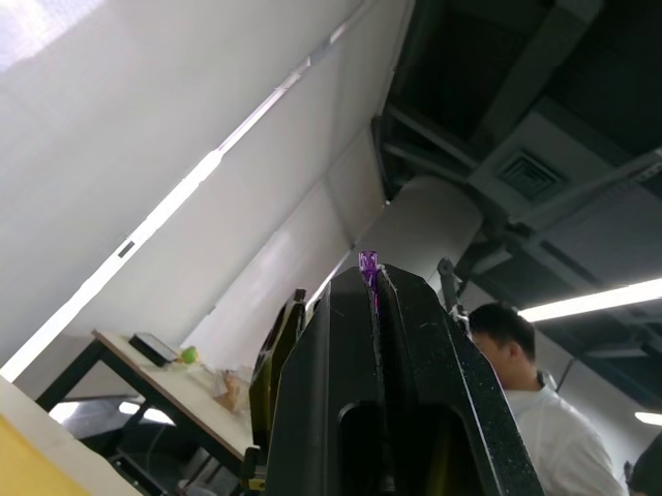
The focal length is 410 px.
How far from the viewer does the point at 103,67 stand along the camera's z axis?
91.4cm

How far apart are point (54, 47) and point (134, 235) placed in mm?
646

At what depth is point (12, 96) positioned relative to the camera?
80.8 cm

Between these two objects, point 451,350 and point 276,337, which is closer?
point 451,350

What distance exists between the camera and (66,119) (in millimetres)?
918

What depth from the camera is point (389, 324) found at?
0.075 m

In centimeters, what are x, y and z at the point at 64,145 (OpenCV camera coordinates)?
(-63.0, -24.5, 94.9)

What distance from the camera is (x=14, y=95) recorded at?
0.808m

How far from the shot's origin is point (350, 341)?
67 millimetres

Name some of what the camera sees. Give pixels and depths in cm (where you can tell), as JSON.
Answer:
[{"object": "small purple fuse", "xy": [367, 262]}, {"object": "person", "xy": [508, 342], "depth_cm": 108.4}]

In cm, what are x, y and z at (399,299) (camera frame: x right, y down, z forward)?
(1.3, 1.0, 7.6)

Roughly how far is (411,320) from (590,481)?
3.657 feet

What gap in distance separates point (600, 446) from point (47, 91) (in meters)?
1.473

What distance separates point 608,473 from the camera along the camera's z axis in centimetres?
89.7

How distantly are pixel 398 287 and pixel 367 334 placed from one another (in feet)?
0.049

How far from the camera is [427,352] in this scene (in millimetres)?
66

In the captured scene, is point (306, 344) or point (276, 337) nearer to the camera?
point (306, 344)

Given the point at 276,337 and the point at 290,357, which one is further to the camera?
the point at 276,337
